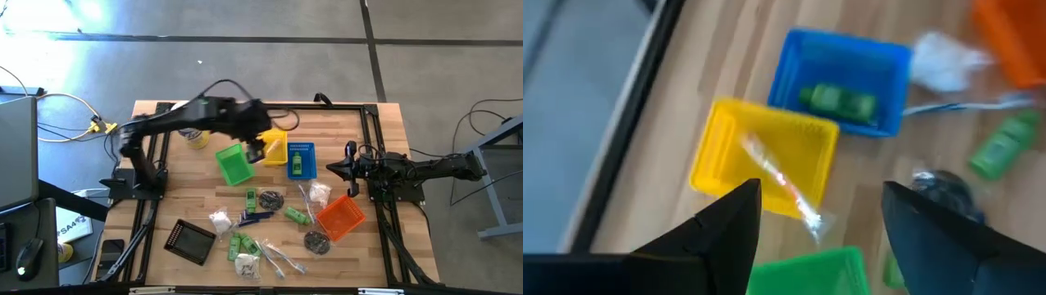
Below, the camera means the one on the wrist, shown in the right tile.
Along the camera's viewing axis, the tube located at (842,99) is 0.383 metres out.
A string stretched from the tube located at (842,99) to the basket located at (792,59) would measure 0.088 metres.
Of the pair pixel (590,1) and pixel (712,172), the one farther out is pixel (590,1).
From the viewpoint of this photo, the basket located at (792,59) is 0.407 metres away.
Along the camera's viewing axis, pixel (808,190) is 0.390 metres out.
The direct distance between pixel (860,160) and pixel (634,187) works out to 0.314 metres.
